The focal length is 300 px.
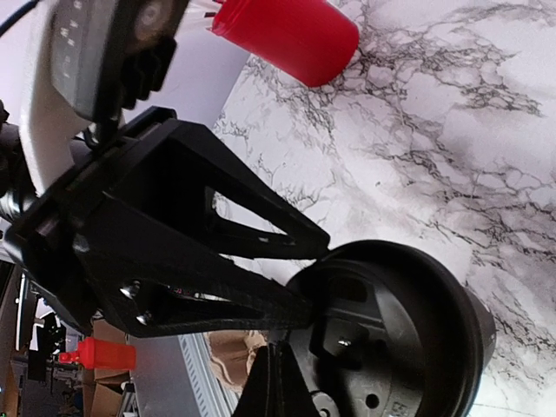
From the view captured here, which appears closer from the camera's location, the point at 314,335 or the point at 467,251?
the point at 314,335

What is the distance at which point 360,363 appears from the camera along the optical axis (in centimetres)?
8.5

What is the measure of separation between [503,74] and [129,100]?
0.238 m

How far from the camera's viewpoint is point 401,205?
0.216m

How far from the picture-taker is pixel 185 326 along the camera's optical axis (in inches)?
4.31

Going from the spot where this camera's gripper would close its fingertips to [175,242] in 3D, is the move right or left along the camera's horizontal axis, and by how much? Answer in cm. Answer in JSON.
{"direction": "left", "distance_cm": 3.0}

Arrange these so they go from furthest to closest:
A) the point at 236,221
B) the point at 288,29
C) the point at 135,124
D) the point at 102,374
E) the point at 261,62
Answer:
1. the point at 102,374
2. the point at 261,62
3. the point at 236,221
4. the point at 288,29
5. the point at 135,124

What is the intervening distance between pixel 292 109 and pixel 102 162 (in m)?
0.316

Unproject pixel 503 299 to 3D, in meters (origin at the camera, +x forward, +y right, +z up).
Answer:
(0.135, 0.138, -0.055)

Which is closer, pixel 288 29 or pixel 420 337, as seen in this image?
pixel 420 337

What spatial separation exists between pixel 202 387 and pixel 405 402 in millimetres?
403

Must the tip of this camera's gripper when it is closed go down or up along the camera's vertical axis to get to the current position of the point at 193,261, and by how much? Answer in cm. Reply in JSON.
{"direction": "up", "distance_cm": 3.5}

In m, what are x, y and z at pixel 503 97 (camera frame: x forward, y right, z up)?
(0.159, 0.166, 0.077)

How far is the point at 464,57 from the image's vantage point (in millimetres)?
190

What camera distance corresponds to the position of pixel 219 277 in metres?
0.089

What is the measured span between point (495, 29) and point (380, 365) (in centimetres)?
25.8

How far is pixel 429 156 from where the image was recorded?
205 millimetres

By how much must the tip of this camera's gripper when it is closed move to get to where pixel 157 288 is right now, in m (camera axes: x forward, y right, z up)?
(0.018, -0.046, 0.019)

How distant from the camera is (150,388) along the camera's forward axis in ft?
1.853

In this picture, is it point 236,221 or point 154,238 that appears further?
point 236,221

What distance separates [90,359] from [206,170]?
802mm

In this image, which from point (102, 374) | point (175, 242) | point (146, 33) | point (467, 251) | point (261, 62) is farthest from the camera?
point (102, 374)

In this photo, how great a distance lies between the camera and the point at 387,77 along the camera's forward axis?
0.257 m

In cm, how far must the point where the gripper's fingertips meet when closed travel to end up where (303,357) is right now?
1.5

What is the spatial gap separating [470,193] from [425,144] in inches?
2.23

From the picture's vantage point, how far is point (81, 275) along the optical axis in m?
0.091

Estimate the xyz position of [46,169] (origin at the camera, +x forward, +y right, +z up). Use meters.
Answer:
(0.084, -0.078, 0.013)
